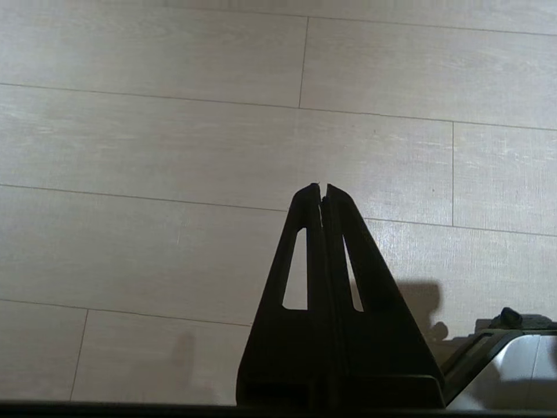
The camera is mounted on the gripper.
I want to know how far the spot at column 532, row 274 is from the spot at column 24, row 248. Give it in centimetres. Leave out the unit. 87.2
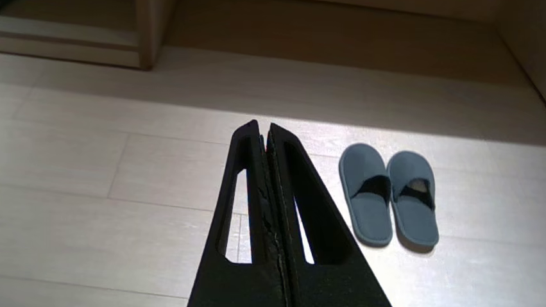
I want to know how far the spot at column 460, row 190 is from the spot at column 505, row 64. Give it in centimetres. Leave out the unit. 63.4
